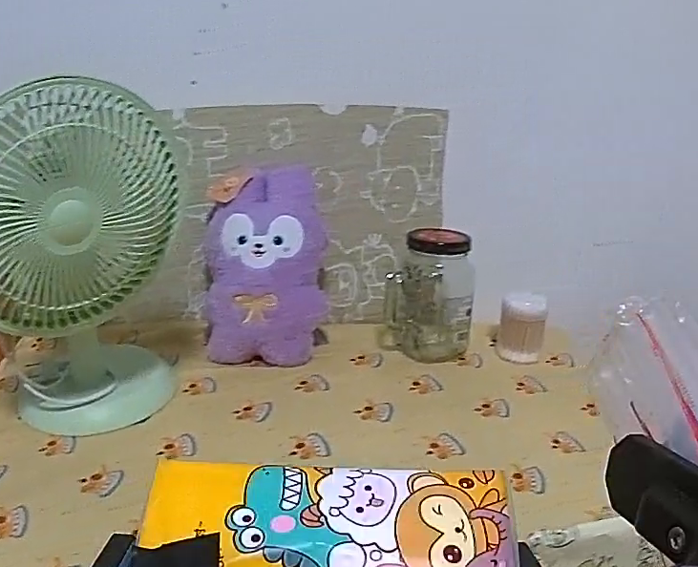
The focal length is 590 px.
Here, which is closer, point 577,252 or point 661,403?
point 661,403

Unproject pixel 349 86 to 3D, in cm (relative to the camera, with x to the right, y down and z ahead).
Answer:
(0.2, -23.9, 68.3)

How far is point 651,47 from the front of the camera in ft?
2.297

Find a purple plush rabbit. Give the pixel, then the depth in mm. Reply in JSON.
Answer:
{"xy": [264, 268], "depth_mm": 630}

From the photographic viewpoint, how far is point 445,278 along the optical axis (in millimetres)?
643

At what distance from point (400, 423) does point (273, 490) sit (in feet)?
1.462

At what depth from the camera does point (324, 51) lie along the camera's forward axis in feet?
2.184

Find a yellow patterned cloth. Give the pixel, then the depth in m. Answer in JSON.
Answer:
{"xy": [405, 402], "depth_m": 0.577}

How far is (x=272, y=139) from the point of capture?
691 mm

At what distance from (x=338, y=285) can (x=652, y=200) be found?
470mm

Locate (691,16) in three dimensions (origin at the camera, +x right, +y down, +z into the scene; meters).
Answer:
(0.493, -0.411, 0.689)

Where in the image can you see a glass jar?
(438, 297)

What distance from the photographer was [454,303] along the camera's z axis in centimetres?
65.3

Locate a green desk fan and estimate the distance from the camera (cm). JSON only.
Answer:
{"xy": [61, 249], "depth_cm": 41.4}

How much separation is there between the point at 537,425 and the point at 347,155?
38.4 centimetres

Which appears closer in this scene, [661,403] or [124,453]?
[661,403]

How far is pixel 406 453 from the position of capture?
491mm

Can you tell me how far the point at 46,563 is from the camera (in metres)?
0.341

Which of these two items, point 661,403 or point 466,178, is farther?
point 466,178

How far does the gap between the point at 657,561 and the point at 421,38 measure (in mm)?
610

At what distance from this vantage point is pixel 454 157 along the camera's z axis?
0.724 metres
